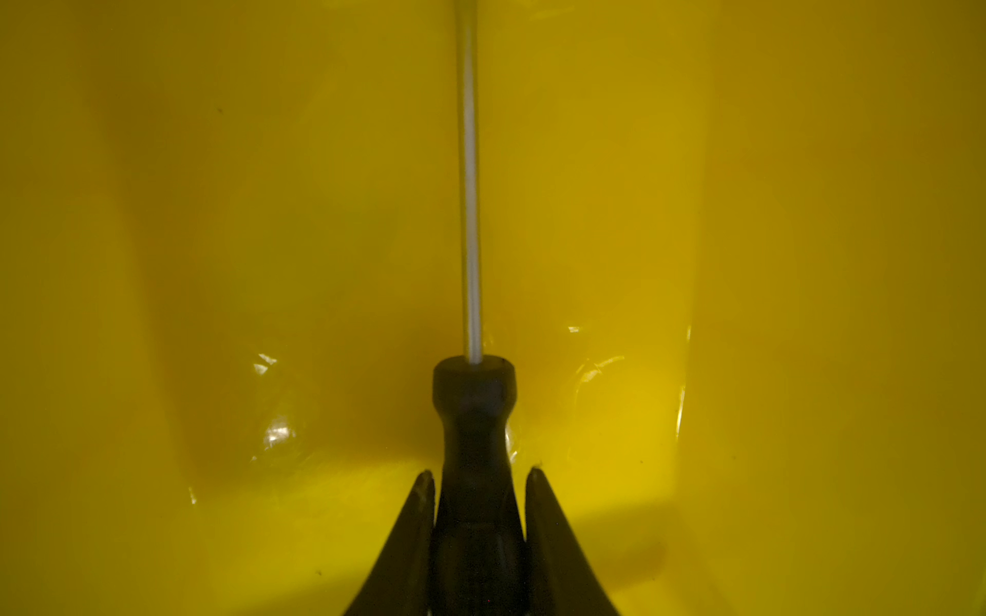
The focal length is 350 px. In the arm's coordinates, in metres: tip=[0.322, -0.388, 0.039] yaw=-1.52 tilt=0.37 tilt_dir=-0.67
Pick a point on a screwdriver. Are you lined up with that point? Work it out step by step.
Screwdriver: at (473, 213)
Spot straight below the gripper: (480, 498)
Offset right in the image ≈ 0.001 m
Offset up in the image ≈ 0.071 m
Image right, in the arm's axes = (cos(yaw), sin(yaw)) = (cos(-1.52), sin(-1.52)) = (0.051, -0.999)
Image up, in the arm's axes = (-sin(yaw), cos(yaw)) = (0.999, 0.051)
Move = offset right × image right + offset up × image up = 0.001 × (0.051, -0.999) + 0.071 × (0.999, 0.051) = (0.071, 0.003) m
Target = tip + move = (0.322, -0.388) + (0.071, 0.003) = (0.393, -0.385) m
Distance to move = √(0.071² + 0.003²) = 0.071 m
Lined up (within 0.02 m)? 0.071 ≥ 0.02, so no
